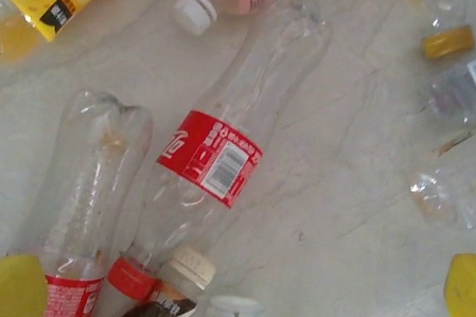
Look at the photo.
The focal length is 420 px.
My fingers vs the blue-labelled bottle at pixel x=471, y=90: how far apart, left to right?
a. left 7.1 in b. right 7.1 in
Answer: b
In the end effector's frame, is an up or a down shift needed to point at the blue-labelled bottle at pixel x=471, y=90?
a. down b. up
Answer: a
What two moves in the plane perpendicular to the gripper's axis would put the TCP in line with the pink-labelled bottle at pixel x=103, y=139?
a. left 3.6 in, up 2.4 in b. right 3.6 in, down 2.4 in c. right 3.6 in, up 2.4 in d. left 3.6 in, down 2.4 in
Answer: d
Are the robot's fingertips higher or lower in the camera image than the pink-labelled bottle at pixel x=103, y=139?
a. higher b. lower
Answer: b
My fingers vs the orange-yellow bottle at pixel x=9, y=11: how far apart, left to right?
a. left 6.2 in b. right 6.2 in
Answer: a
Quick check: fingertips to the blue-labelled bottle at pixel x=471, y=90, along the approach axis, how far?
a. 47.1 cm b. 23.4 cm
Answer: b
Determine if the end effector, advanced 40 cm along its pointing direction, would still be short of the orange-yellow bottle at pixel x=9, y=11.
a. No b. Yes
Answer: a
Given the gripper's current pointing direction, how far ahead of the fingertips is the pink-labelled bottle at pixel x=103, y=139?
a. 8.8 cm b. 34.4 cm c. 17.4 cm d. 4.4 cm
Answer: c
